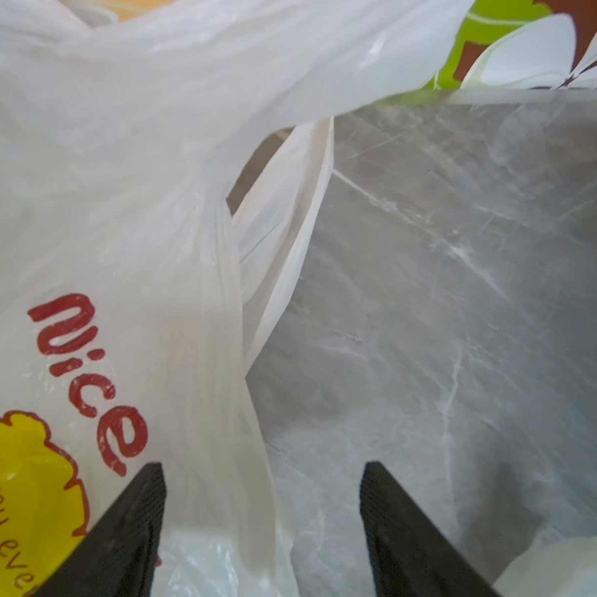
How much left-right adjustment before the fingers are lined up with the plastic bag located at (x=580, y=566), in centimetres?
right: 12.1 cm
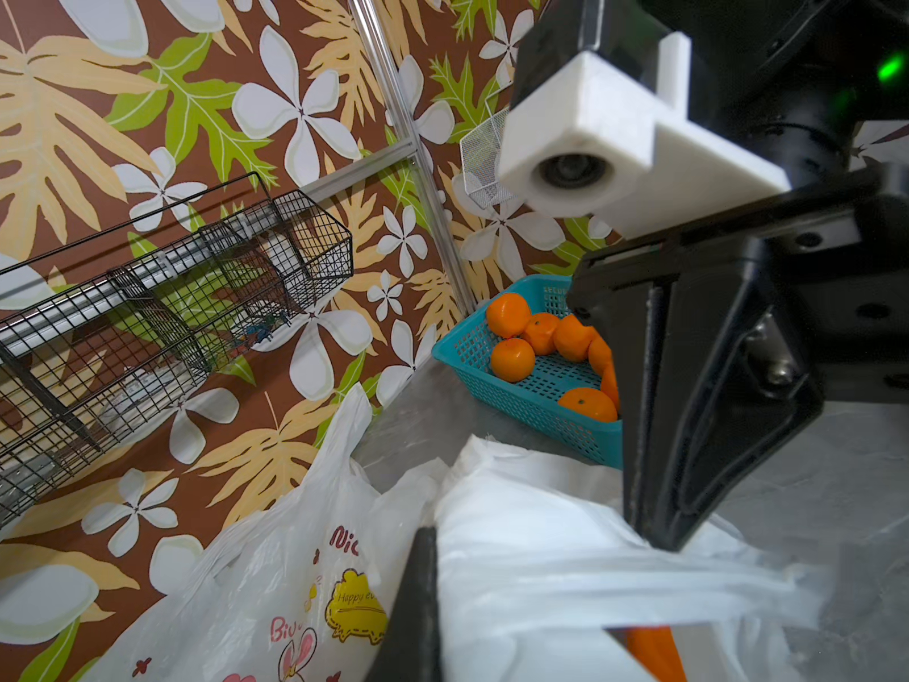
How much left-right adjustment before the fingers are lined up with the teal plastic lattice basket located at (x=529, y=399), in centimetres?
right: 11.5 cm
